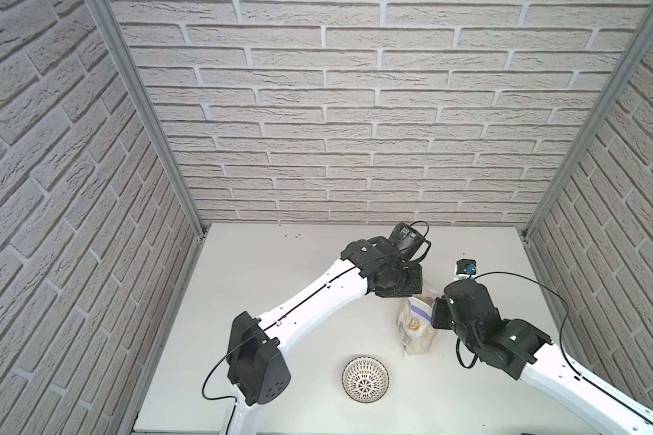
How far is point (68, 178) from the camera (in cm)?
66.9
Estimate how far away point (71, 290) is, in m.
0.68
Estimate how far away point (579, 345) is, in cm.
100.1
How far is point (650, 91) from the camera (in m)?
0.78
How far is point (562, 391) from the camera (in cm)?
48.2
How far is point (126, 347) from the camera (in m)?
0.87
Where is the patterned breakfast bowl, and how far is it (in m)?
(365, 379), 0.879 m
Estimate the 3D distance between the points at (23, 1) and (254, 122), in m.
0.47
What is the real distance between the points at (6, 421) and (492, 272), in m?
0.87
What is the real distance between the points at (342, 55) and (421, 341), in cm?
70.7
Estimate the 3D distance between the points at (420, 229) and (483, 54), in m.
0.57
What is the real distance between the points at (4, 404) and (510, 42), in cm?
121.1
